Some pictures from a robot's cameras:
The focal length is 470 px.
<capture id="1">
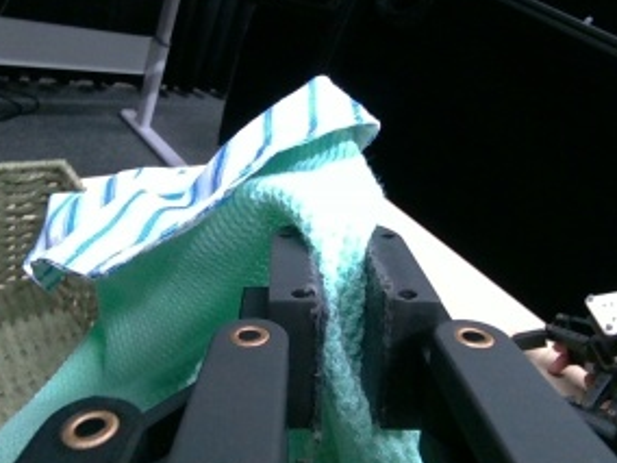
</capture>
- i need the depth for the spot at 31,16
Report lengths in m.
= 1.72
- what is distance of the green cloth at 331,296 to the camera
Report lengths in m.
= 0.09
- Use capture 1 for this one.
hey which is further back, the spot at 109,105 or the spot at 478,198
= spot at 109,105
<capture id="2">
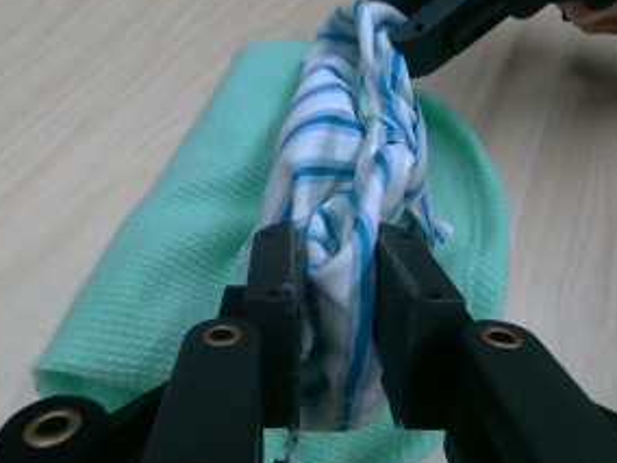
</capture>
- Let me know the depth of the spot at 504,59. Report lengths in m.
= 0.26
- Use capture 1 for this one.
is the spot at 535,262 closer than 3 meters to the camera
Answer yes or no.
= Yes
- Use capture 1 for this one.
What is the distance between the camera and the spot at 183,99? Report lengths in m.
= 2.49
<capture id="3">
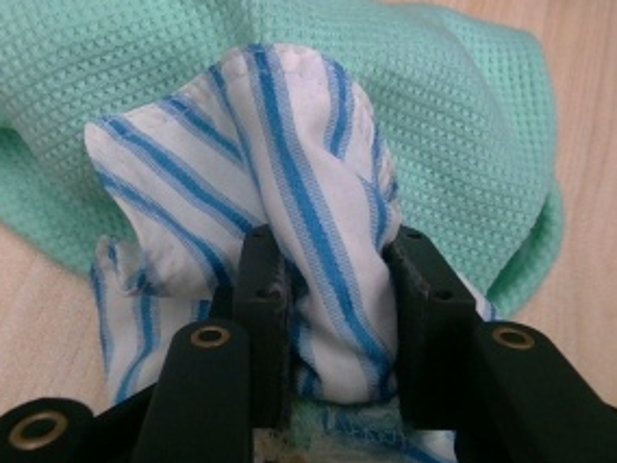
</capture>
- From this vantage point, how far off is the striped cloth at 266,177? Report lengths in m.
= 0.09
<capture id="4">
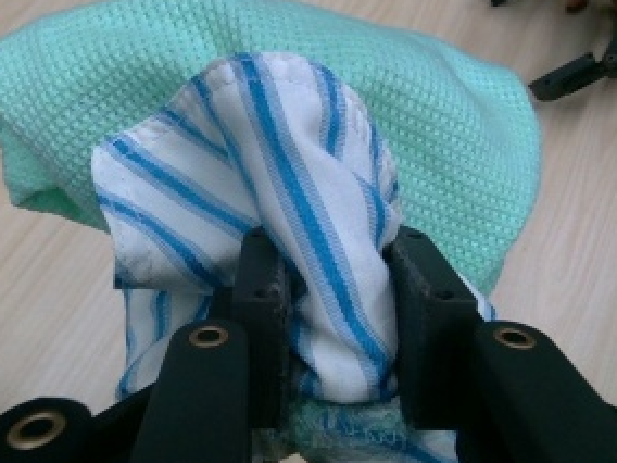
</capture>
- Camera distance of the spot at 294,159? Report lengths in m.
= 0.08
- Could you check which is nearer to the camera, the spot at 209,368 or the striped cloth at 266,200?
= spot at 209,368
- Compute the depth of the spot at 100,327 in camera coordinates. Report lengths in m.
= 0.26
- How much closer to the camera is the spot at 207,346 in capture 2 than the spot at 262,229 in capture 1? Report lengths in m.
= 0.05
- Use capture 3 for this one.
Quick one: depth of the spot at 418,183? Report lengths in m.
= 0.11
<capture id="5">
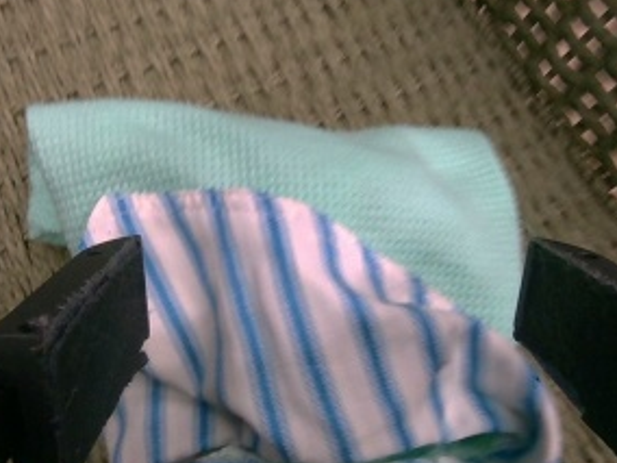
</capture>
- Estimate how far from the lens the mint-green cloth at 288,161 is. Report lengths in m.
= 0.15
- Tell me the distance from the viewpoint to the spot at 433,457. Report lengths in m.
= 0.13
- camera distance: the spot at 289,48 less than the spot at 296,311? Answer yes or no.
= No
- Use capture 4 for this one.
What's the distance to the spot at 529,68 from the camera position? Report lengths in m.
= 0.35
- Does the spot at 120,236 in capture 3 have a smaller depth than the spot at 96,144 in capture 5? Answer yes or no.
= Yes
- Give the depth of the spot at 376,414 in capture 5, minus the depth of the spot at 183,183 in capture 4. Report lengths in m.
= 0.03
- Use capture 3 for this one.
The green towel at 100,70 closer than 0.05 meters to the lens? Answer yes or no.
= No
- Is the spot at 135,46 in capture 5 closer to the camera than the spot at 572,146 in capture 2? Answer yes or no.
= Yes
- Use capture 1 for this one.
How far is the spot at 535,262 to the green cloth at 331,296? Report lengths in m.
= 1.46
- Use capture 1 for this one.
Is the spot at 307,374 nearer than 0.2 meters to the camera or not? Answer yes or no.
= Yes
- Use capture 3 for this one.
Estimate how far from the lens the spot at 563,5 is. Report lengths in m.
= 0.17
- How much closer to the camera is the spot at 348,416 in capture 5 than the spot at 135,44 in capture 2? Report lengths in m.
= 0.10
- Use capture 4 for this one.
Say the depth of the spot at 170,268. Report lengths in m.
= 0.10
